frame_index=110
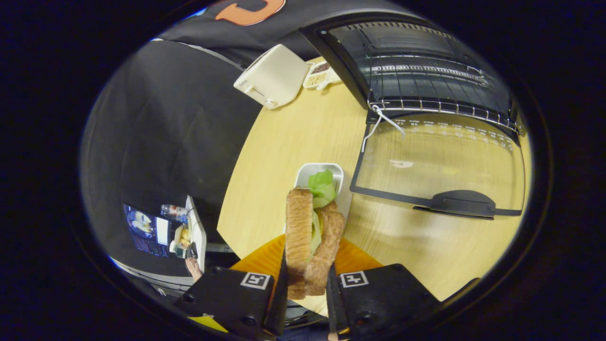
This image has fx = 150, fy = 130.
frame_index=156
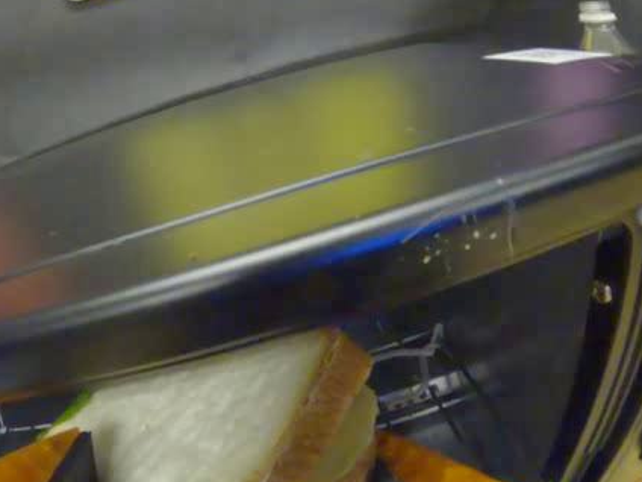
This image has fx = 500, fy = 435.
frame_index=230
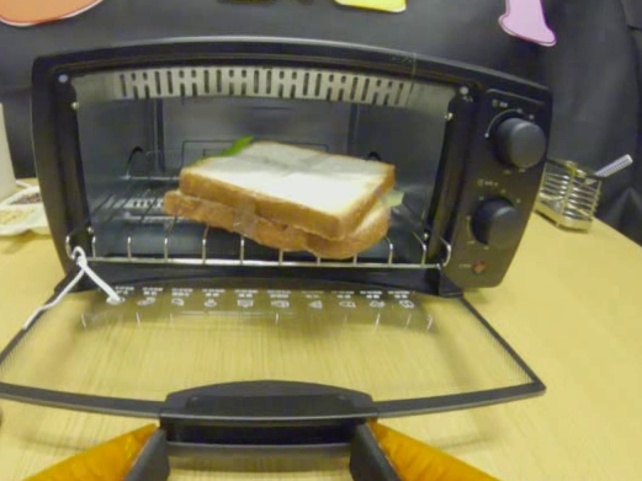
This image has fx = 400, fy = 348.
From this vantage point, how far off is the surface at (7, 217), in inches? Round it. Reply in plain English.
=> Depth: 14 inches.
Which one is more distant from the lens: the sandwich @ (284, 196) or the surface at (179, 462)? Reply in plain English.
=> I think the sandwich @ (284, 196).
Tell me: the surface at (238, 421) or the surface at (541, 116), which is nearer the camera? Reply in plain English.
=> The surface at (238, 421) is closer to the camera.
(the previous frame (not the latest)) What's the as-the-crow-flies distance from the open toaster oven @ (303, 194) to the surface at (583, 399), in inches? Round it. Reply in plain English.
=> Looks like 4 inches.
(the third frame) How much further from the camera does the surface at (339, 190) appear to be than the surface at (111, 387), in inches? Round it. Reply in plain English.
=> My estimate is 2 inches.
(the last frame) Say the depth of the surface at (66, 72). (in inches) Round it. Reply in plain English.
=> That's 7 inches.
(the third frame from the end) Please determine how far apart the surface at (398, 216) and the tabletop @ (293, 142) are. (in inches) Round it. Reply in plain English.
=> They're about 10 inches apart.
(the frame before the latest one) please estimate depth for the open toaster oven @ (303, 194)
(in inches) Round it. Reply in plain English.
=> I'd estimate 3 inches.
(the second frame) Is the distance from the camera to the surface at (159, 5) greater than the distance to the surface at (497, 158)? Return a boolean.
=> true
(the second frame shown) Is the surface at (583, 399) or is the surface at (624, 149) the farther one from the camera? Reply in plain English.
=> The surface at (583, 399) is farther.
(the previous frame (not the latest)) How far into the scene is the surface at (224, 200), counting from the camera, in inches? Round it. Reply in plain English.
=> Looks like 4 inches.
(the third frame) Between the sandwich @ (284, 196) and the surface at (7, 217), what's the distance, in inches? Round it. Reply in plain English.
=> Approximately 14 inches.
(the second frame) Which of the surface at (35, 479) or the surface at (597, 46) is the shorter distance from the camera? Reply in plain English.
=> The surface at (35, 479) is closer.
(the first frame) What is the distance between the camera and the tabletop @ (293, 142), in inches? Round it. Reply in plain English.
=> The depth is 12 inches.
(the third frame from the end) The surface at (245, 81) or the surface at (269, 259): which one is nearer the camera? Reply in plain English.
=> The surface at (269, 259), by the look of it.
